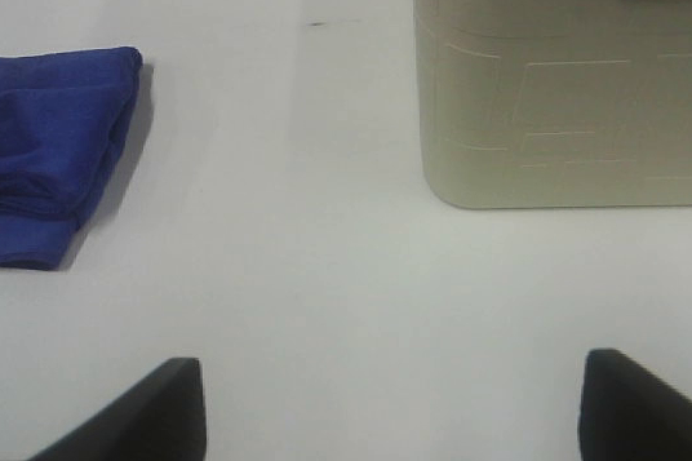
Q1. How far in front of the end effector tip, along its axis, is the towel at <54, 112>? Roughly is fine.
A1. About 30cm

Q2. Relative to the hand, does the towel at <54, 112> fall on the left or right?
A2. Left

